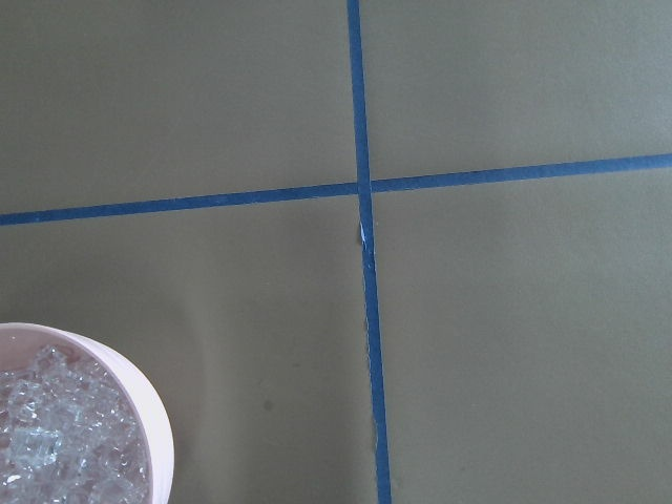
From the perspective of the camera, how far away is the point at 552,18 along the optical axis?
0.392 m

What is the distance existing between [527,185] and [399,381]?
183 millimetres

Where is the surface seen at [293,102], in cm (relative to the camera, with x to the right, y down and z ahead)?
(-3.7, -12.6, 41.1)

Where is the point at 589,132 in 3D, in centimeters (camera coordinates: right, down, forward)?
(19.7, -9.2, 37.9)

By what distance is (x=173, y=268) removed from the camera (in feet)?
1.339

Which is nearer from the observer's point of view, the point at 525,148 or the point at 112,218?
the point at 525,148

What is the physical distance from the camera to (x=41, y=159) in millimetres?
435

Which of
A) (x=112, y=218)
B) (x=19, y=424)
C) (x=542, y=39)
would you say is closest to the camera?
(x=19, y=424)

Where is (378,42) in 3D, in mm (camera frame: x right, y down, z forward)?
(35, -175, 408)

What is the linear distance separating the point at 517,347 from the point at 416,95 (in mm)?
216

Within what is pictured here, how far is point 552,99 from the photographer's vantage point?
15.18 inches

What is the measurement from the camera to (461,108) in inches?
15.49

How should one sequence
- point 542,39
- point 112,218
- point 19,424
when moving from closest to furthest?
point 19,424
point 542,39
point 112,218

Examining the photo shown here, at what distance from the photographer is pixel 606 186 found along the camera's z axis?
37.4 centimetres

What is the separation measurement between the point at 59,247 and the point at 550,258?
16.12 inches

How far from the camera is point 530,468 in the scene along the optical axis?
0.358m

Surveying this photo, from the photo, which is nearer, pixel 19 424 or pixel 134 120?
pixel 19 424

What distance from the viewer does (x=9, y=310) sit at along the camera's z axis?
42.2cm

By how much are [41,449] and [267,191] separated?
0.257m

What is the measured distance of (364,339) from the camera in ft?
1.255

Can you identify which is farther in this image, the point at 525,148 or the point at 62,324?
the point at 62,324

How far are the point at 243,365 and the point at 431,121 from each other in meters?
0.250

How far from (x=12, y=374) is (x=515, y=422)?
382 mm
